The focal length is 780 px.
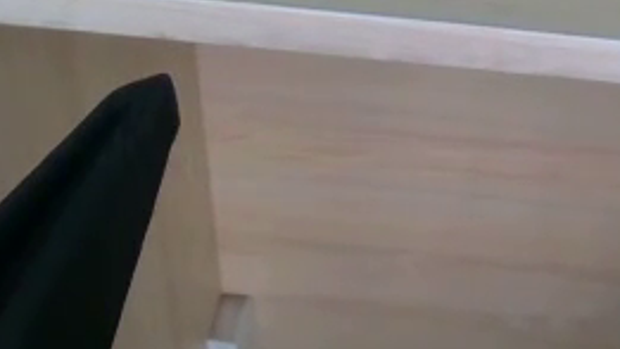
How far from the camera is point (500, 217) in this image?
90.7 cm

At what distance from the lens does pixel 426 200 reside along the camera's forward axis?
908 millimetres

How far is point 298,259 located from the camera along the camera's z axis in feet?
3.31

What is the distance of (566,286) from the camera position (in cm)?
96.5

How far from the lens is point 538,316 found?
101.1 centimetres

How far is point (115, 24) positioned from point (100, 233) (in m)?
0.21

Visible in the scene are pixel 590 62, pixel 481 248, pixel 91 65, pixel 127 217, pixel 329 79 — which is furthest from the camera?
pixel 481 248

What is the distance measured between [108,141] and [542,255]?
2.912 ft

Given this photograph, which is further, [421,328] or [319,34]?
[421,328]

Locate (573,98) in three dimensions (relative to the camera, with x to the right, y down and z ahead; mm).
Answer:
(276, -79, 784)

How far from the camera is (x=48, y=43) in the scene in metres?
0.55

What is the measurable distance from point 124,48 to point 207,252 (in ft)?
1.30

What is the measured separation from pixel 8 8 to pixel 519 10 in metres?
0.19

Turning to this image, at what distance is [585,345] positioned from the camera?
103.6 cm

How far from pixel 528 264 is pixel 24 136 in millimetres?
628

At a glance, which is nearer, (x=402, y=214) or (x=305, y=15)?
(x=305, y=15)

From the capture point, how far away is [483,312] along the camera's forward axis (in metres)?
1.02

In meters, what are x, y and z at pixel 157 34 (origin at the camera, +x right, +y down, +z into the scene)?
(-0.057, -0.053, 0.301)

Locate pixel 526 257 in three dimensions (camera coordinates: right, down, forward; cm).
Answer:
(26.7, 10.4, 94.2)

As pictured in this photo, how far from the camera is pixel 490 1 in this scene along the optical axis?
28.9 centimetres

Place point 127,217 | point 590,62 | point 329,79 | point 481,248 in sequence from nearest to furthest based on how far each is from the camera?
point 127,217 < point 590,62 < point 329,79 < point 481,248

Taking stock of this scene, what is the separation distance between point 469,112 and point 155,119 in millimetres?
713
